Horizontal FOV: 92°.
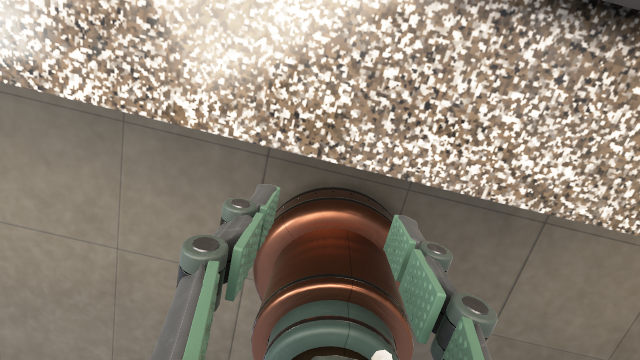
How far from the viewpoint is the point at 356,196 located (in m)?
1.01

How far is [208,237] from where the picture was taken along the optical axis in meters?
0.11

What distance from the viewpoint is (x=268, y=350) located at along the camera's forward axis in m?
0.64

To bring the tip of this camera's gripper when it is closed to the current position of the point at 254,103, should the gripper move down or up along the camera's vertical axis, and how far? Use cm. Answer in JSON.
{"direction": "up", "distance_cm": 10.5}

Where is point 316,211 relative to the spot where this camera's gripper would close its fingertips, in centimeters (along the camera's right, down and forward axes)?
(-1.8, 6.4, 74.7)

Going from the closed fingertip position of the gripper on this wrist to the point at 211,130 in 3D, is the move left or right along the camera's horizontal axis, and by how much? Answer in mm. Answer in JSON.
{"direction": "left", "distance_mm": 118}

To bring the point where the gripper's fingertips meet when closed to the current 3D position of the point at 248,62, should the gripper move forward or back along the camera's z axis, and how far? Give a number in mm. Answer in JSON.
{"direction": "forward", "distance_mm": 128}

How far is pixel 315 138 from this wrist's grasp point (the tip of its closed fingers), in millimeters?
164

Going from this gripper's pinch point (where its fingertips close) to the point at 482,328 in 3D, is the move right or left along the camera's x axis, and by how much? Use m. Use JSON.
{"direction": "right", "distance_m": 0.048}

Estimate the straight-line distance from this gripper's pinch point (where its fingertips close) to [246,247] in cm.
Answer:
6.1

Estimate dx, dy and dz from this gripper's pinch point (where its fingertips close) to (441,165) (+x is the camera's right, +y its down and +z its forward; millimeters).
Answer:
(118, -44, 150)

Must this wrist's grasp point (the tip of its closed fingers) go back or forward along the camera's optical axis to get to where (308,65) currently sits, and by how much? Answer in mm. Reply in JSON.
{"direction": "forward", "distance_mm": 127}

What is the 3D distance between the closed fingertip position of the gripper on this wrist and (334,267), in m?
0.58

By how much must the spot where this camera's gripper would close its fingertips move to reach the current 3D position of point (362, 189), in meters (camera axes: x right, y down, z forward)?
(0.141, 0.004, 0.916)

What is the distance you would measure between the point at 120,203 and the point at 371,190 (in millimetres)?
915

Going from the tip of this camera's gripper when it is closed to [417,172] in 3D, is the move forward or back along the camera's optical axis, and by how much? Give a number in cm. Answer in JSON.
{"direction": "forward", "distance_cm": 15.3}

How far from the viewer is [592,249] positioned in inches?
43.98

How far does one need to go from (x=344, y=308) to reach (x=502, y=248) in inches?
30.62

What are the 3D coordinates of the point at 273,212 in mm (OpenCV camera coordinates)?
(-27, 19, 178)

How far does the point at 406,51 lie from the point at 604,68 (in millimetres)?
183
